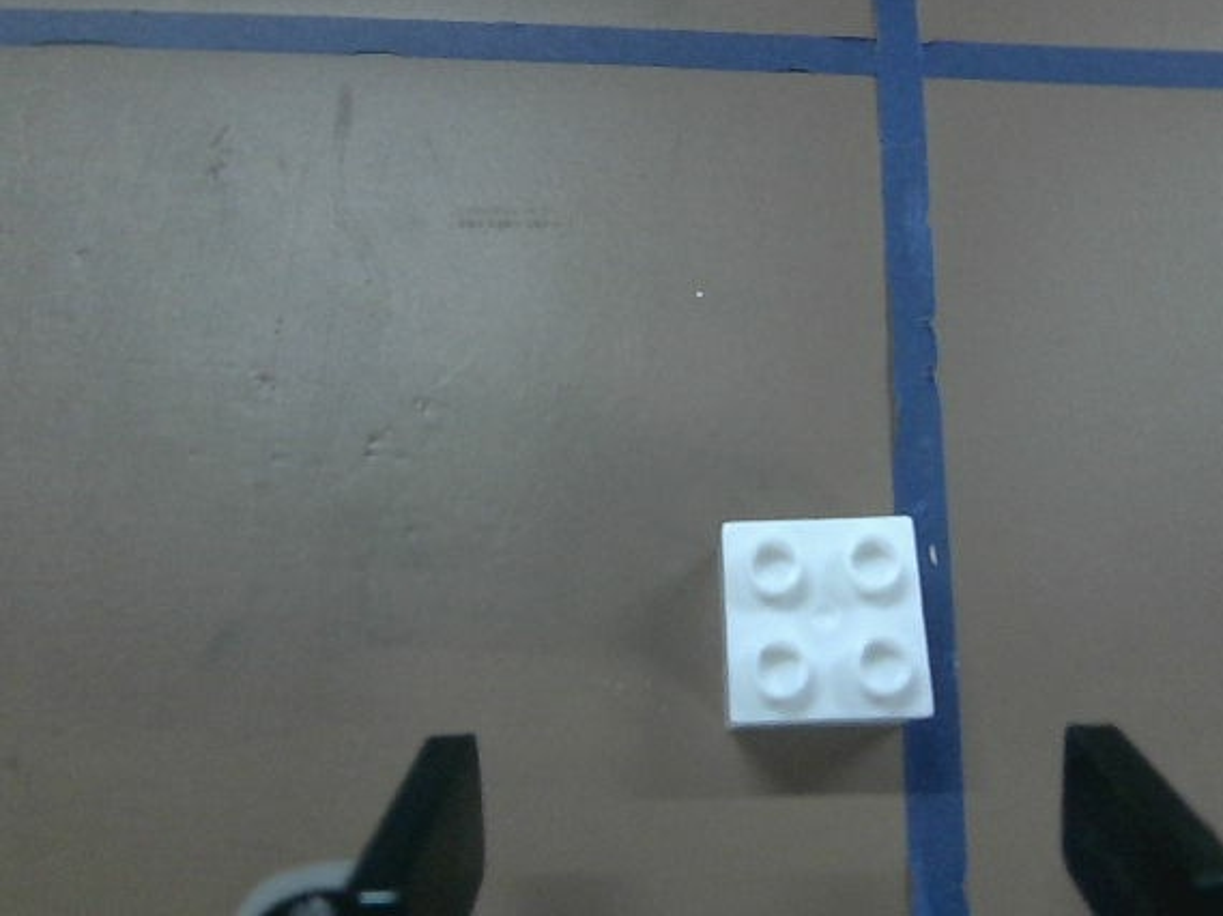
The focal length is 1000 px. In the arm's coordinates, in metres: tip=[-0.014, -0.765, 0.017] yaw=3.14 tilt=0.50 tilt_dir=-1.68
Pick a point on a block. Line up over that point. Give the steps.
Block: pixel (828, 622)
Where the gripper would land: (759, 765)
Offset right in the picture ≈ 0.010 m
Offset up in the picture ≈ 0.021 m
Picture right, in the arm's axes = (cos(yaw), sin(yaw)) = (cos(3.14), sin(3.14)) = (-1.000, 0.002)
Picture up, in the arm's axes = (-sin(yaw), cos(yaw)) = (-0.002, -1.000)
Move = offset right × picture right + offset up × picture up = 0.010 × (-1.000, 0.002) + 0.021 × (-0.002, -1.000) = (-0.010, -0.021) m
Target = tip + move = (-0.014, -0.765) + (-0.010, -0.021) = (-0.024, -0.786) m
Distance to move = √((-0.010)² + (-0.021)²) = 0.023 m
Lined up to begin with (within 0.02 m)? 0.023 ≥ 0.02, so no
